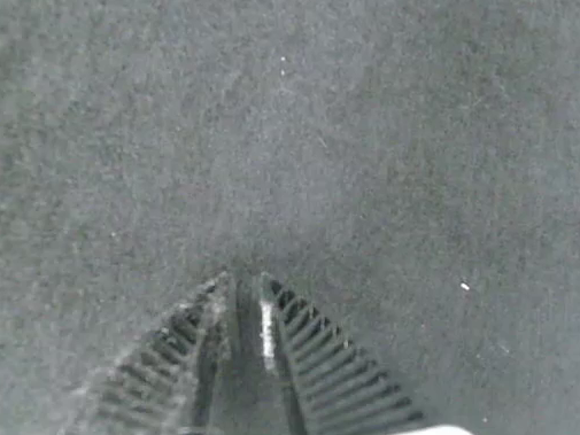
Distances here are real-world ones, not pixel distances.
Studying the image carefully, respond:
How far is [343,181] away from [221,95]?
0.125 feet

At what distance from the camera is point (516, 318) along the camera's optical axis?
0.478 feet

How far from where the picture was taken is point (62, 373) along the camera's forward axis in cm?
12.8

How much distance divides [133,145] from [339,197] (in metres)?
0.053

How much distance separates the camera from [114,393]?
9.6cm

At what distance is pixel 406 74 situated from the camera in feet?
0.455

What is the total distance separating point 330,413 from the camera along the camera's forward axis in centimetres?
9.2

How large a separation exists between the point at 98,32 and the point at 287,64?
0.149ft

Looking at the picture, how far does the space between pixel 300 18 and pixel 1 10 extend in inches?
2.72

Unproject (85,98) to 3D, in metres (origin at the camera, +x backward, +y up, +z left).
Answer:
(-0.123, 0.028, 0.048)

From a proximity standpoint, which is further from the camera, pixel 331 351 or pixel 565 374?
pixel 565 374

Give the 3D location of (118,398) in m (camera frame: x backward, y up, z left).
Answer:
(-0.094, -0.033, 0.031)

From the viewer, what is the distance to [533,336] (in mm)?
147

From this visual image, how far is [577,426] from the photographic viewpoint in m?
0.150

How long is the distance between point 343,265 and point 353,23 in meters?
0.063

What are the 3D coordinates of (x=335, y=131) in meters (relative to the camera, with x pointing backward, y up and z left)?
(-0.135, 0.022, -0.012)

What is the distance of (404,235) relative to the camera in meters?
0.139

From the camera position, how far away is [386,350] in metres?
0.139

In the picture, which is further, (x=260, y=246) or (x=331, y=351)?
(x=260, y=246)

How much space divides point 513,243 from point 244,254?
0.076 metres
